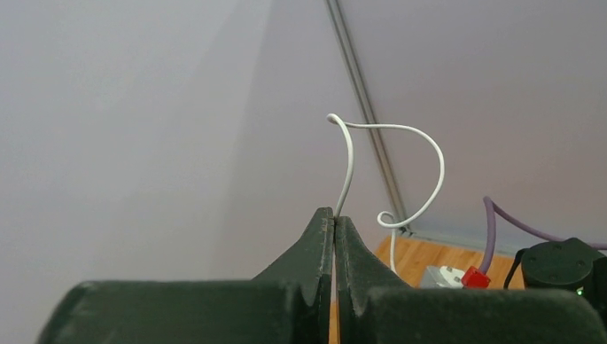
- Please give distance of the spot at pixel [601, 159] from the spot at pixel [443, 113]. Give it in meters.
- Approximately 0.349 meters.
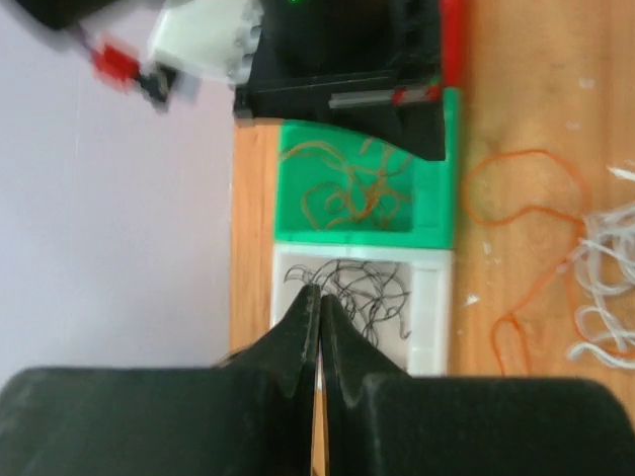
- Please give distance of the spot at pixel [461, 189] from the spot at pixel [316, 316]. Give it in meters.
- Approximately 0.270 meters.
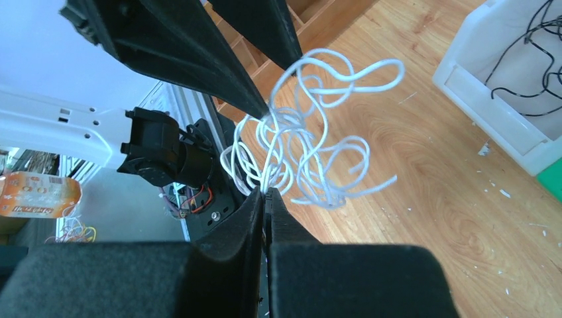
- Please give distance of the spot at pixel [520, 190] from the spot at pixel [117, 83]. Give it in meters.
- Approximately 0.715 meters.
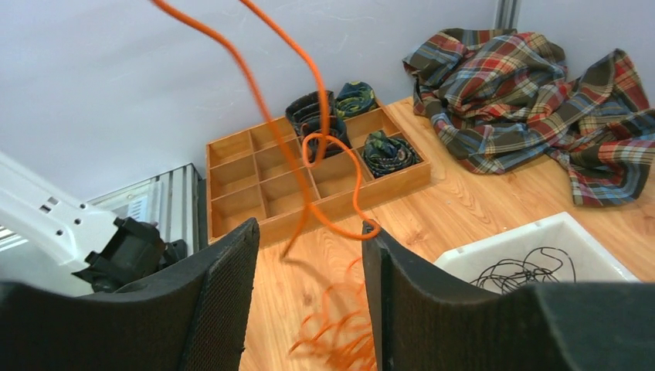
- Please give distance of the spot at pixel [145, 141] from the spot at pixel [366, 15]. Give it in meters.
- Approximately 0.487 meters.
